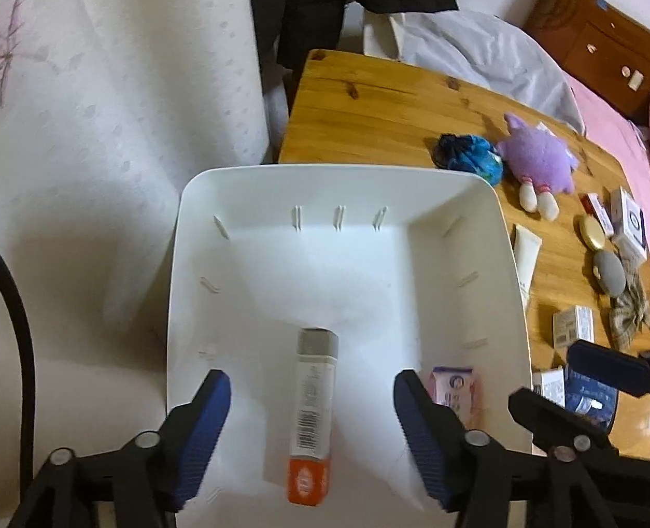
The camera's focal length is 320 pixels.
Q: Point (406, 278) is how far from the camera (inches)? Tell me briefly.
A: Roughly 10.7 inches from the viewpoint.
Q: How far is point (565, 304) from point (502, 198) (inches)? Tell me briefly.
A: Estimated: 5.8 inches.
Q: Compared with point (336, 502), is point (549, 353) farther from the camera? (yes/no)
A: Yes
Q: Which object, point (502, 198) or point (352, 432), has more distance to the camera? Answer in a sentence.
A: Point (502, 198) sits farther back.
Q: Of the two, point (416, 114) and point (565, 304), which is closest to the camera? Tell me briefly.
A: Point (565, 304), by the look of it.
